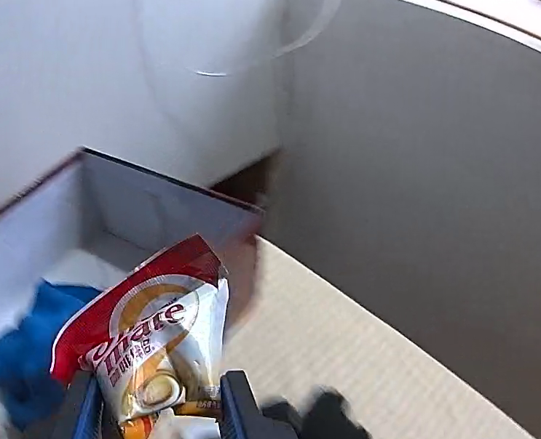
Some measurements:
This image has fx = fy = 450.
Q1. Less than 0.2 m from the camera: is that where the box at (x=11, y=287) is?
A1. nope

Q2. Is it more than 0.2 m from the camera to the spot at (x=237, y=411)?
A2. nope

Q3. depth from camera for the spot at (x=258, y=413)
(in metres) Roughly is fine.
A3. about 0.09 m

Q4. In this picture, how far from the camera is the white wall panel at (x=11, y=18), in metres? Roughly is fine.
A4. about 0.36 m

Q5. Which is closer to the camera if you compare the spot at (x=208, y=260) and the spot at (x=164, y=43)?
A5. the spot at (x=208, y=260)

